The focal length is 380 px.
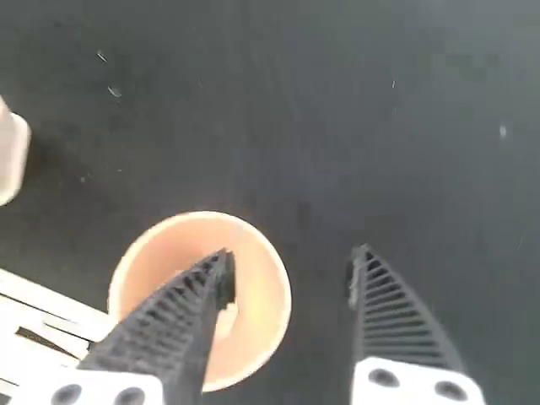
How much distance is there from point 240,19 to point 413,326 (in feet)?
1.03

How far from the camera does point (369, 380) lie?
75mm

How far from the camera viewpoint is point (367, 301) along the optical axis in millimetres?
101

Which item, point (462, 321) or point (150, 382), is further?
point (462, 321)

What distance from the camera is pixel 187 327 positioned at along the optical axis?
0.09m

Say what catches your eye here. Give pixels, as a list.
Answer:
- cup [254,315]

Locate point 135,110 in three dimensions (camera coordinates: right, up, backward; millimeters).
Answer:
(-99, 66, -293)

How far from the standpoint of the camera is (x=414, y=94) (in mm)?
350

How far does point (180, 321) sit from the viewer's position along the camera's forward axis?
0.09 meters

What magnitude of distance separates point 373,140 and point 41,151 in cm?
25.5

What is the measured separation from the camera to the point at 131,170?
0.28 metres

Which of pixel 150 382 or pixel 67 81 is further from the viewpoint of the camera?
pixel 67 81

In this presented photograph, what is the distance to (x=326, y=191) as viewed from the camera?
30.3 cm

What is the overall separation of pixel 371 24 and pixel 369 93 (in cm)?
7.6

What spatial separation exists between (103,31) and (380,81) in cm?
23.8

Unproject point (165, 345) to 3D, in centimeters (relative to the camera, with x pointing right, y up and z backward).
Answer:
(-2.2, -3.3, -8.6)

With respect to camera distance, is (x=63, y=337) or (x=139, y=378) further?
(x=63, y=337)

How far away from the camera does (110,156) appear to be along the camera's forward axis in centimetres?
27.8
